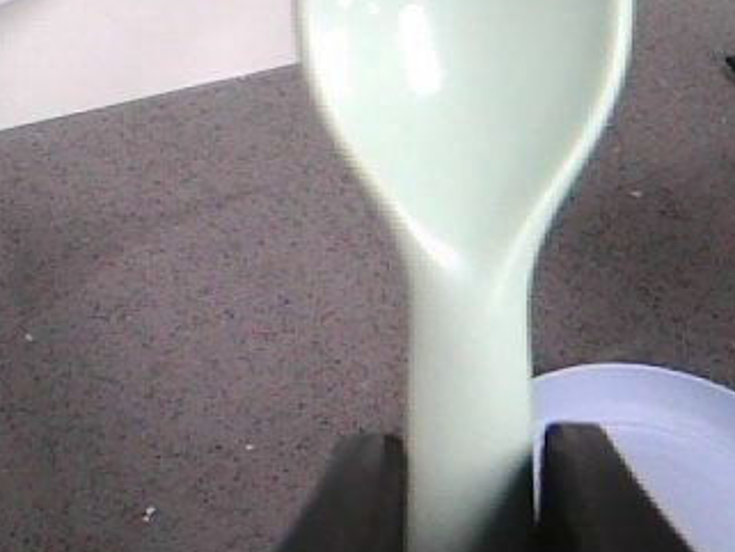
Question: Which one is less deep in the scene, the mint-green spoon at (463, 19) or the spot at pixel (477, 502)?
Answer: The spot at pixel (477, 502).

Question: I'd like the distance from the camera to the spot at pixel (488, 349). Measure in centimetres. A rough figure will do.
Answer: 12 cm.

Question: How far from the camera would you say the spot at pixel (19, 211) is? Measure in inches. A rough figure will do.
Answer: 25 in.

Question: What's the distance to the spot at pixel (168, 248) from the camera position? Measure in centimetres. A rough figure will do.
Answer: 62 cm.

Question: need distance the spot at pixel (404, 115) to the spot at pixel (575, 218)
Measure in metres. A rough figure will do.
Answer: 0.55 m.

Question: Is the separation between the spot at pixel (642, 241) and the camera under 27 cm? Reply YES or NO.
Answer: NO.

